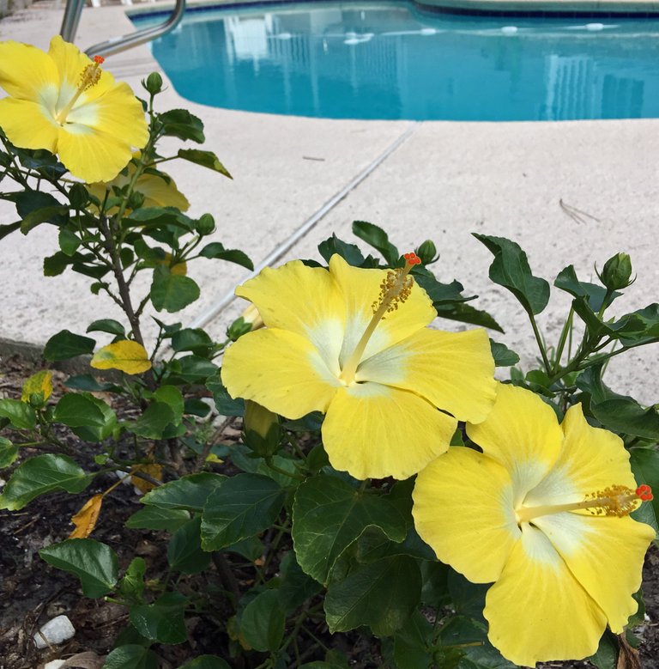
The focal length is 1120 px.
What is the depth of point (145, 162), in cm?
79.1
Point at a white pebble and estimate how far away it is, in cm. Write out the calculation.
Pixel: (55, 632)
Edge pixels: (34, 642), (71, 623)
Span in the image = √((71 - 34)² + (642 - 623)²) = 42 px
Real span ≈ 2.9 cm
Distance from the camera = focal length × real span / span in the image = 1120 × 2.9 / 42 = 77.3 cm
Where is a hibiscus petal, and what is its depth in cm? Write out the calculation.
Pixel: (439, 371)
Edge pixels: (362, 362), (494, 381)
Span in the image = √((494 - 362)² + (381 - 362)²) = 133 px
Real span ≈ 6.6 cm
Distance from the camera = focal length × real span / span in the image = 1120 × 6.6 / 133 = 55.6 cm
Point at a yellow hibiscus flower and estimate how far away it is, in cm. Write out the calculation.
Pixel: (361, 365)
Edge pixels: (238, 293), (482, 419)
Span in the image = √((482 - 238)² + (419 - 293)²) = 275 px
Real span ≈ 13.6 cm
Distance from the camera = focal length × real span / span in the image = 1120 × 13.6 / 275 = 55.4 cm
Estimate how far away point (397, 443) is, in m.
0.514
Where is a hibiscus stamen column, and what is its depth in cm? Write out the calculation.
Pixel: (595, 503)
Edge pixels: (516, 513), (651, 495)
Span in the image = √((651 - 516)² + (513 - 495)²) = 136 px
Real span ≈ 6.4 cm
Distance from the camera = focal length × real span / span in the image = 1120 × 6.4 / 136 = 52.7 cm
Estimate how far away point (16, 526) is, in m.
0.874
